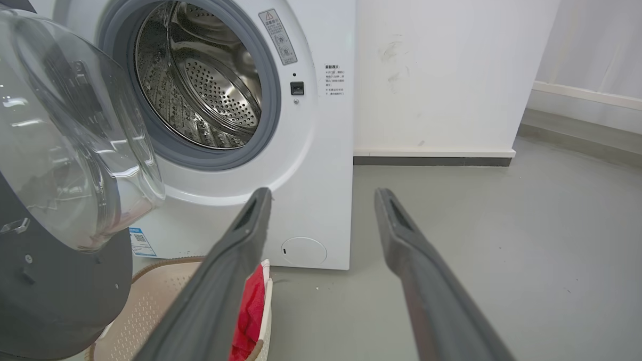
> For this image, determine the depth of pixel 565,350. [inches]
20 in
> From where this photo was taken, how far away is pixel 313,213, in inches?
23 in
> Is pixel 285,347 more remote from the camera than pixel 577,133?
no
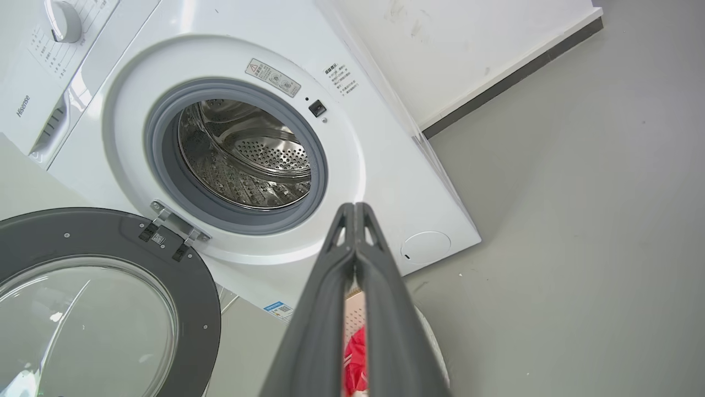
> For this image, determine the depth of pixel 112,63. [inches]
16 in
> From where this photo was taken, how far away is pixel 312,34, in inches?
15 in
> Is pixel 278,44 more remote from the camera than pixel 267,266?
no
